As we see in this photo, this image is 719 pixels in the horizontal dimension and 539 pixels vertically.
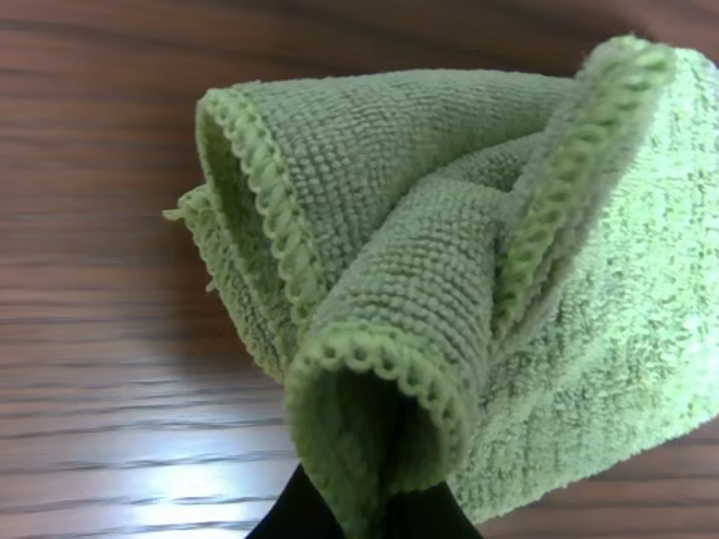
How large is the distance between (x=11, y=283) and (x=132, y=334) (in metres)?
0.032

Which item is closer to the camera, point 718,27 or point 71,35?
point 71,35

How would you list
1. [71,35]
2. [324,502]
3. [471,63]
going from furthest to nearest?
[471,63]
[71,35]
[324,502]

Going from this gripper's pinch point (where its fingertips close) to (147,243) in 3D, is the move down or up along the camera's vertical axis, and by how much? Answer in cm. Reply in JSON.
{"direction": "up", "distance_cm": 4.1}

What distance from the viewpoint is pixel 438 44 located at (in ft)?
0.467

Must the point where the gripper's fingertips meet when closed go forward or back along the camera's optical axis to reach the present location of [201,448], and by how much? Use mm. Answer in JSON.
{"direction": "forward", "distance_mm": 41}

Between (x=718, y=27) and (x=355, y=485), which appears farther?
(x=718, y=27)

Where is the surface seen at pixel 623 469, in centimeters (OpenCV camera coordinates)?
(9.1, 6.9, 16.4)

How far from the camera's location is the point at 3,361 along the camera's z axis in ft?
0.412

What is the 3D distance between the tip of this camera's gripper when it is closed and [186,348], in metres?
0.063

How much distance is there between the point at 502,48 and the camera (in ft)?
0.479

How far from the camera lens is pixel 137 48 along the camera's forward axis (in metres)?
0.127

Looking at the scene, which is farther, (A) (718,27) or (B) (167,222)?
(A) (718,27)

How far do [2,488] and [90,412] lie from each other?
0.029 m

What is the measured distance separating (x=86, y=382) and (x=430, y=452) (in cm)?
10.4

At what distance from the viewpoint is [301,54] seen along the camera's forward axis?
0.443 ft

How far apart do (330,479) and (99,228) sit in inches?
3.85

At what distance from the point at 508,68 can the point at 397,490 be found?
12.8 centimetres

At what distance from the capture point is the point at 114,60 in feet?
0.413

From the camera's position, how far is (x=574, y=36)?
5.92 inches

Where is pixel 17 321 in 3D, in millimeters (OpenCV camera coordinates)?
(-88, 13, 126)

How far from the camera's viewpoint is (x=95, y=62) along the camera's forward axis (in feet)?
0.411

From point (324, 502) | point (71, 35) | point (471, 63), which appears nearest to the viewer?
point (324, 502)

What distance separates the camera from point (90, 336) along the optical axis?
0.129 meters

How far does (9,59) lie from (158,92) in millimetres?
35

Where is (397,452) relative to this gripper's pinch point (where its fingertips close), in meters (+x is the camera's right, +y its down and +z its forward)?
(0.006, -0.006, -0.022)

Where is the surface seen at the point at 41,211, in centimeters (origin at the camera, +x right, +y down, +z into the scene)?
(-8.2, -1.5, 12.5)
